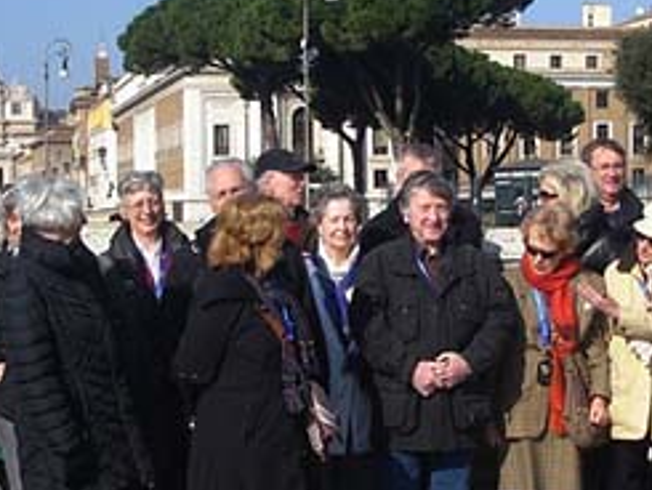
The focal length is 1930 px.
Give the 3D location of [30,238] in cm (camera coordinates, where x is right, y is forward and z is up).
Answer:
(-93, 616, 2)

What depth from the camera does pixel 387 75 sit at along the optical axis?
54407 mm

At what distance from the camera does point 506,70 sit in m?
62.8

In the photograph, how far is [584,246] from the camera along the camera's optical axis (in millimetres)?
7383

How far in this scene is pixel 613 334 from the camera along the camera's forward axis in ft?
23.0

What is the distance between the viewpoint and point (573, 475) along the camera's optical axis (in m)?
7.00

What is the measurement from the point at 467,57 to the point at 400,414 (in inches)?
2069

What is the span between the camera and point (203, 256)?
6728mm

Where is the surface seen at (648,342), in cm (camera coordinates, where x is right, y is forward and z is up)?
(115, 687, -35)

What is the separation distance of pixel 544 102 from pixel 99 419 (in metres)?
57.7

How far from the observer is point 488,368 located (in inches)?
267

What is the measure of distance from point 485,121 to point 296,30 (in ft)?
27.4

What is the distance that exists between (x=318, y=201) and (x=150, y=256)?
2.19ft

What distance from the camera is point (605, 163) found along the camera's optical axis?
796cm

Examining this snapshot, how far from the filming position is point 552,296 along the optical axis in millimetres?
6972

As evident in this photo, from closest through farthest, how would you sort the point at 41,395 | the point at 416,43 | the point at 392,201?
the point at 41,395
the point at 392,201
the point at 416,43

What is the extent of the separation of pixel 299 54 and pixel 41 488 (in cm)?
4898

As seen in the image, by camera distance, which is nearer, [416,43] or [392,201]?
[392,201]

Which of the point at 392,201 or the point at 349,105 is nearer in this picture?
the point at 392,201

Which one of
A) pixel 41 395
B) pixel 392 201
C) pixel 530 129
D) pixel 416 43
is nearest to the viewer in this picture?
pixel 41 395

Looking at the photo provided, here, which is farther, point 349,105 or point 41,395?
point 349,105

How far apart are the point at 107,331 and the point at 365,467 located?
4.38ft

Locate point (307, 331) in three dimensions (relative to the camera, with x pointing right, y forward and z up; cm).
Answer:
(-6, 643, -29)
